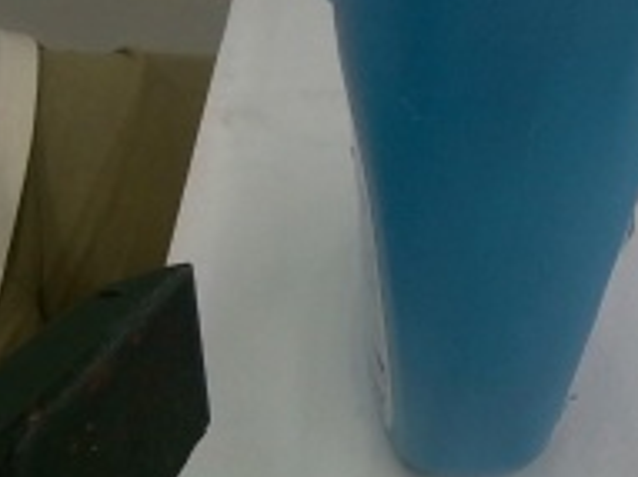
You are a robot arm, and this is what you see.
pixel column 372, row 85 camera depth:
8 centimetres
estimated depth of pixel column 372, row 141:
9 centimetres
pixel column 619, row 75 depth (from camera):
7 centimetres
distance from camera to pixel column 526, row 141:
8 centimetres
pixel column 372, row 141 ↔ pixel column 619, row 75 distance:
3 centimetres
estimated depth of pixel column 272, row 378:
20 centimetres
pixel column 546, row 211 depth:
9 centimetres
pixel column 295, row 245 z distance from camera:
23 centimetres
